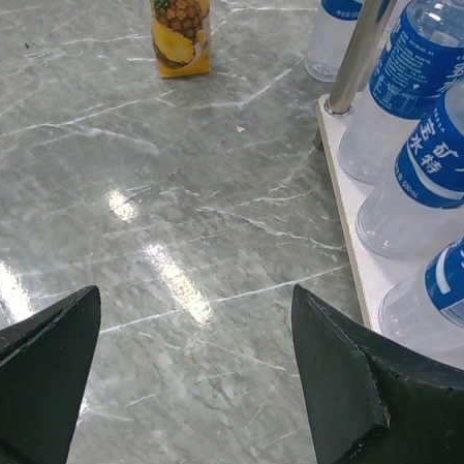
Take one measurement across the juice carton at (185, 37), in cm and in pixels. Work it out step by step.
True size: about 7.1 cm
Endpoints: (152, 39), (209, 37)
Size in the image = sqrt((209 - 152)^2 + (39 - 37)^2) = 57 px
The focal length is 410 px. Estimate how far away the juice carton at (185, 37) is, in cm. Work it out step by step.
Depth = focal length * true size / size in the image = 410 * 7.1 / 57 = 51.1 cm
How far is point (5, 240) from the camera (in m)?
0.461
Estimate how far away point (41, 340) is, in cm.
9.9
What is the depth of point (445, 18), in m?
0.264
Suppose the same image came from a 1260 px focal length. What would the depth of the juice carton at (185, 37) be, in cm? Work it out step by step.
Depth = focal length * true size / size in the image = 1260 * 7.1 / 57 = 156.9 cm
